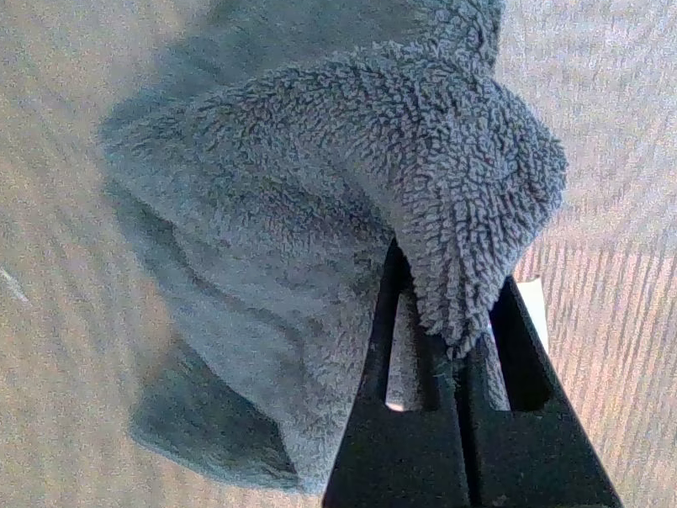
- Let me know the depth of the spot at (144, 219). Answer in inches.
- 8.6 inches
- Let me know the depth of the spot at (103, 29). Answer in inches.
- 8.0 inches
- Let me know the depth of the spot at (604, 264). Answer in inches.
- 8.8 inches
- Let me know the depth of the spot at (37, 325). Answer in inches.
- 9.2 inches
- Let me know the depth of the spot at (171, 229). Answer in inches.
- 8.5 inches
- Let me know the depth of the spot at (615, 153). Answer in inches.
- 8.2 inches
